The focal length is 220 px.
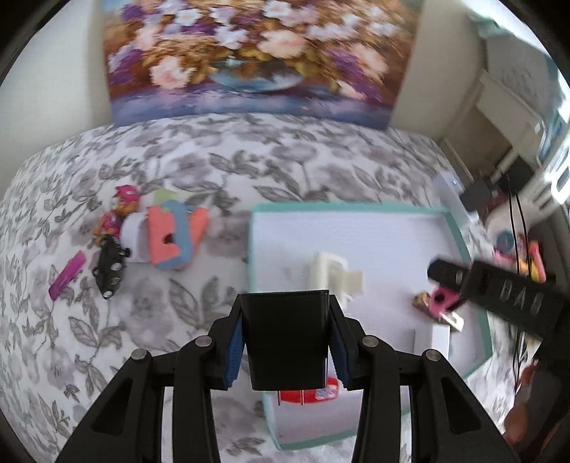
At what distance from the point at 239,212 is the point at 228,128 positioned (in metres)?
0.184

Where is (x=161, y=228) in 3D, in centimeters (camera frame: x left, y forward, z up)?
(11.5, 18.3, 1.6)

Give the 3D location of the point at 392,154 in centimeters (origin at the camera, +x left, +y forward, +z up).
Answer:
(-20.8, 35.6, 17.4)

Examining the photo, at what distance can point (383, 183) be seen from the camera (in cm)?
30.8

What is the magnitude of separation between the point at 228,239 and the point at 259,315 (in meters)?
0.152

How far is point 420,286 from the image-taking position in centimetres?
22.9

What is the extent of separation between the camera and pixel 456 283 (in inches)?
4.00

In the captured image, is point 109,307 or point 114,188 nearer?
point 109,307

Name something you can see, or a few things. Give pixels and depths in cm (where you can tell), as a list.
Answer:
- white fabric bedspread (221, 160): 28.6 cm
- black toy car (108, 268): 15.6 cm
- purple stick (67, 275)
- square black plastic charger (285, 338): 9.3 cm

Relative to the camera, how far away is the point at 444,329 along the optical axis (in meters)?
0.177

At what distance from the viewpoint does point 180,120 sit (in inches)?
13.05

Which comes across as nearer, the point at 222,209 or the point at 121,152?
the point at 222,209

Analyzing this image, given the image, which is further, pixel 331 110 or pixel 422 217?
pixel 331 110

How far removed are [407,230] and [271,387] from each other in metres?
0.261

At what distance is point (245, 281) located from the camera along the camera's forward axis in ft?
0.695

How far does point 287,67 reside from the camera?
0.951ft

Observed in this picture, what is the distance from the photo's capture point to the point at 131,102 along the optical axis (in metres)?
0.286

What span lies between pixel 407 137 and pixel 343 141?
0.204 meters
